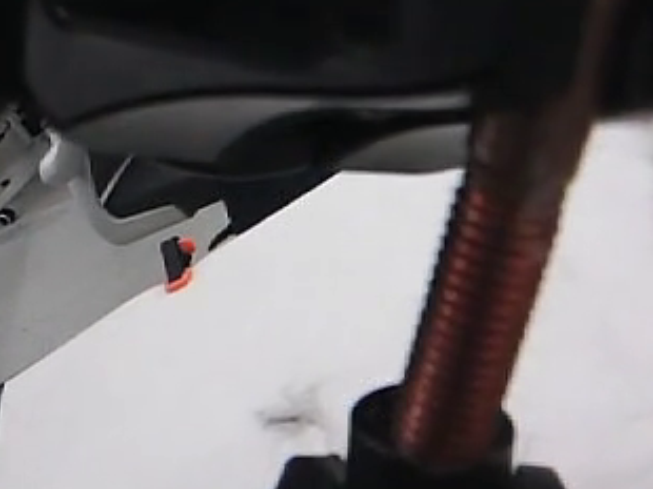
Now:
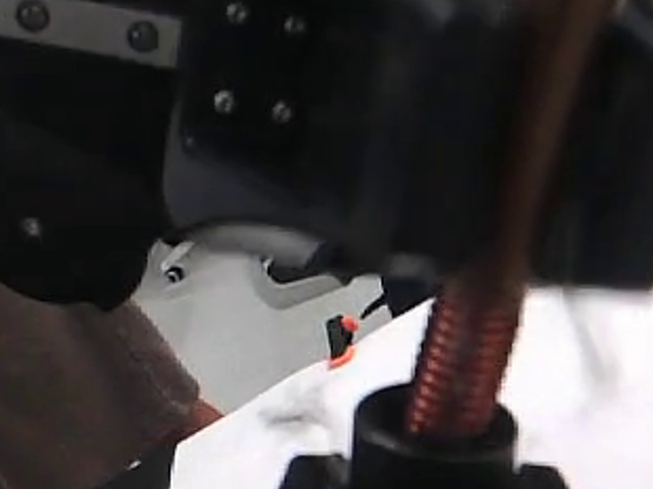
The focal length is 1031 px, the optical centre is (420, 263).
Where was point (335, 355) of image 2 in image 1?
[173, 277]
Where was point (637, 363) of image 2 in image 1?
hidden
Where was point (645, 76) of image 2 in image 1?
moved
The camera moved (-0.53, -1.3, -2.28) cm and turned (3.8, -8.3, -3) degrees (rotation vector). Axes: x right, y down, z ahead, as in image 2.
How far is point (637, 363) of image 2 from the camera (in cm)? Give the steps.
Same point in image 1: hidden, so can't triangulate
Depth by eye ~ 51.8 cm
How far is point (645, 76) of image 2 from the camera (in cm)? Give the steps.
Same point in image 1: it moved, so can't triangulate
Depth by eye ~ 9.2 cm
